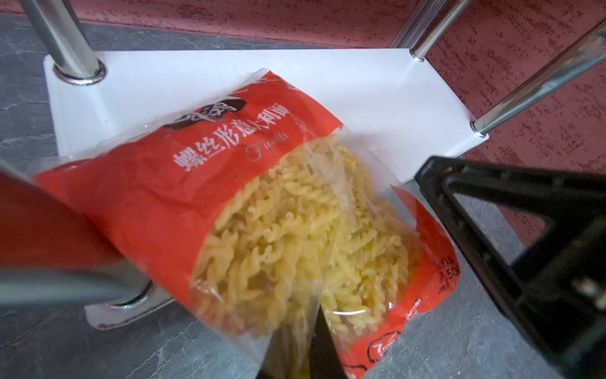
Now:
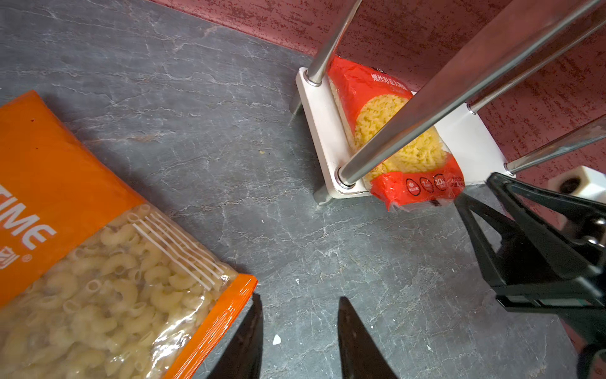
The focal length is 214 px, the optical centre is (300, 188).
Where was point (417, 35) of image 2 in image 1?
out of view
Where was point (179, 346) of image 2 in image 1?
out of view
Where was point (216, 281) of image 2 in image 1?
out of view
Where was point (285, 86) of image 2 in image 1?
hidden
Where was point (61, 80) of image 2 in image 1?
out of view
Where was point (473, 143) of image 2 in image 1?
[424, 105]
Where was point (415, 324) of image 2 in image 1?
out of view
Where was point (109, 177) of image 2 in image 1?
out of view
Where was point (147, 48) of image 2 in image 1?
out of view
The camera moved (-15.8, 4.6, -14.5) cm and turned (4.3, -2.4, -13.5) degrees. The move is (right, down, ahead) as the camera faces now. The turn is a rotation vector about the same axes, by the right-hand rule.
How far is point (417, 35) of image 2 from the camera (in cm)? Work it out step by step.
Match in image 1: out of view, so can't triangulate
Estimated depth ~ 49.3 cm
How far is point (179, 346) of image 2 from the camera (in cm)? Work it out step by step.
Match in image 1: out of view, so can't triangulate
Estimated depth ~ 17.0 cm
